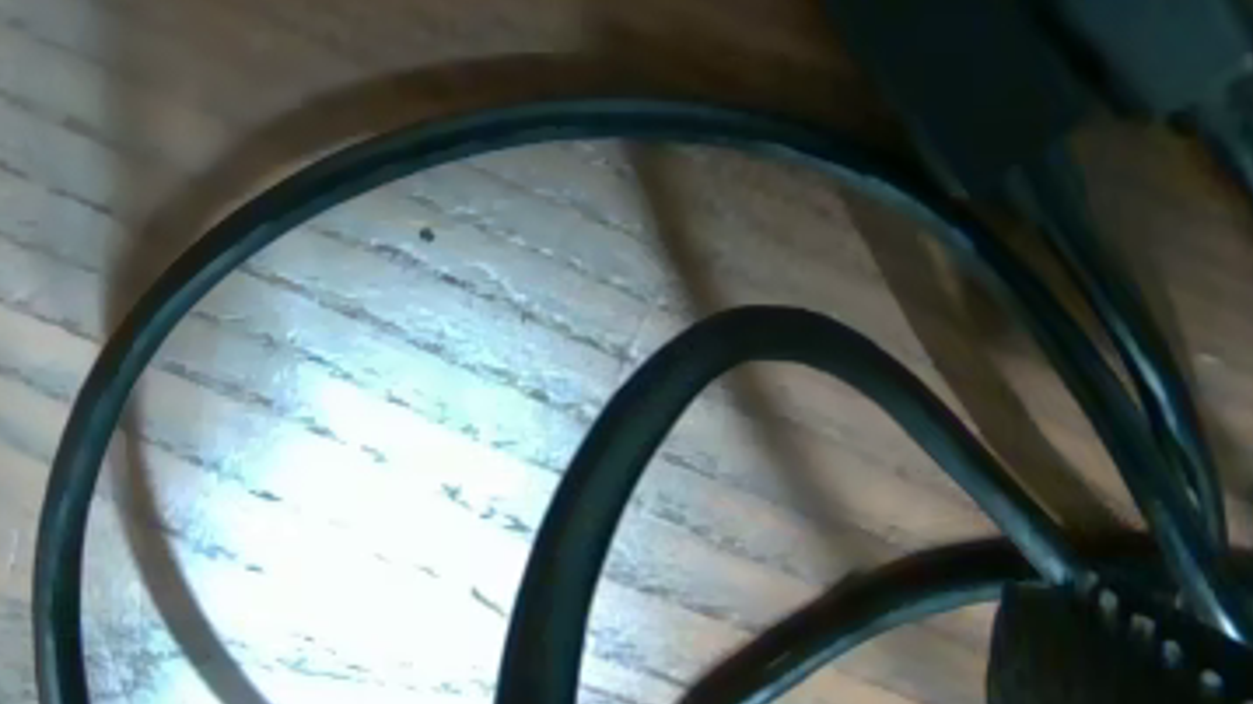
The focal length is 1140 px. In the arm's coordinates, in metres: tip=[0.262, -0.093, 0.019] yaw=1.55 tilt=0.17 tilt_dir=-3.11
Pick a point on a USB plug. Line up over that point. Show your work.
USB plug: at (953, 54)
Where the gripper would land: (471, 463)
Gap right in the picture ≈ 0.044 m
Gap up in the picture ≈ 0.047 m
Picture right, in the arm's axes = (cos(yaw), sin(yaw)) = (cos(1.55), sin(1.55)) = (0.021, 1.000)
Picture up, in the arm's axes = (-sin(yaw), cos(yaw)) = (-1.000, 0.021)
Move = gap right · picture right + gap up · picture up = 0.044 · (0.021, 1.000) + 0.047 · (-1.000, 0.021) = (-0.046, 0.045) m
Goal = tip + move = (0.262, -0.093) + (-0.046, 0.045) = (0.216, -0.048) m
Length of the move = √((-0.046)² + 0.045²) = 0.064 m
Lined up already (within 0.02 m)? 0.064 ≥ 0.02, so no
